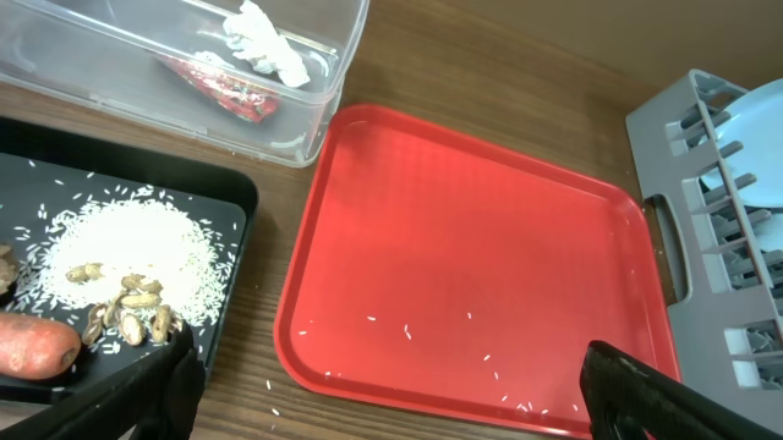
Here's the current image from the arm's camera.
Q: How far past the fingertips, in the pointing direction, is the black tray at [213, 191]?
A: 25.0 cm.
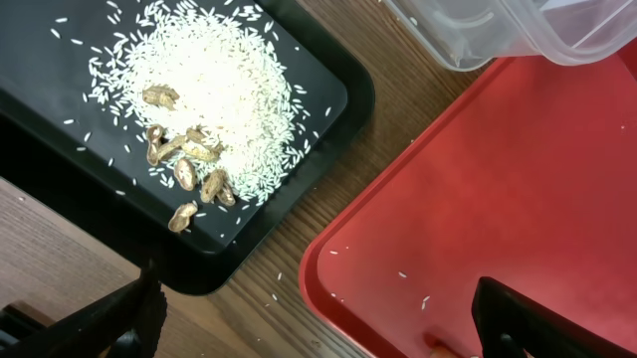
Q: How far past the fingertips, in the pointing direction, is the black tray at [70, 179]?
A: 12.6 cm.
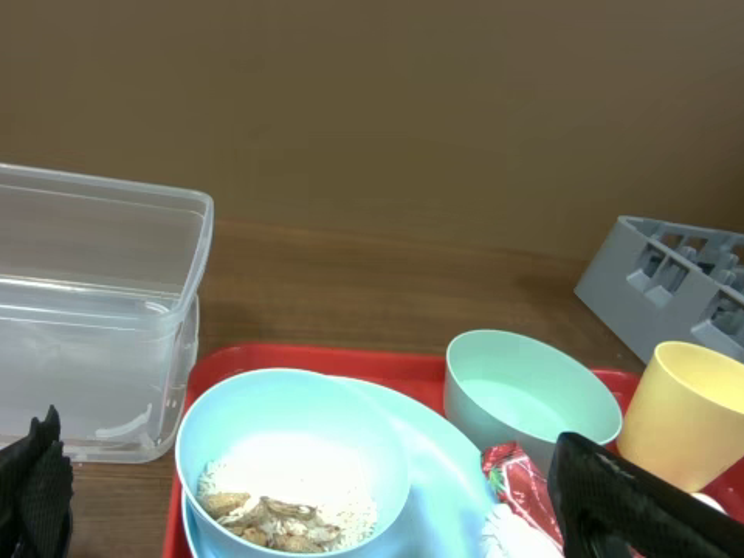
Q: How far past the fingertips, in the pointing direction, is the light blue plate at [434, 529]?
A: 12.3 cm.
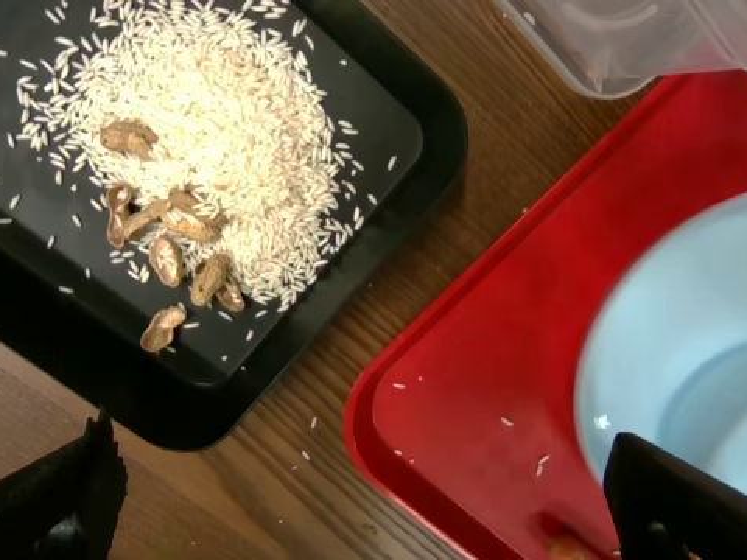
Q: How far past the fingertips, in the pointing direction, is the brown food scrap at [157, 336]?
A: 13.1 cm.
